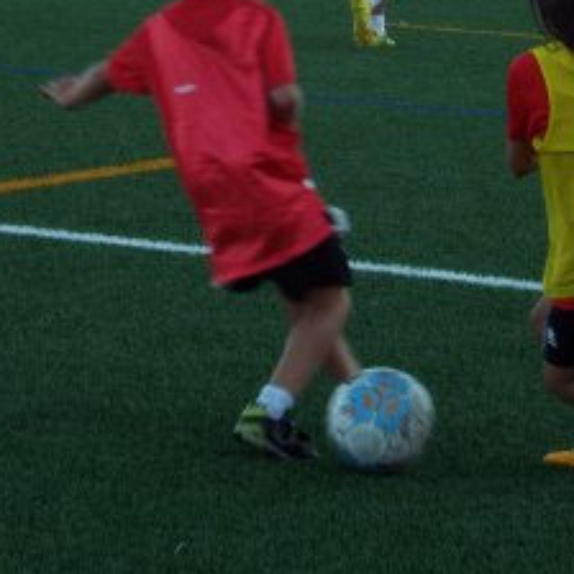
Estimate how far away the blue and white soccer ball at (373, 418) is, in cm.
563.3
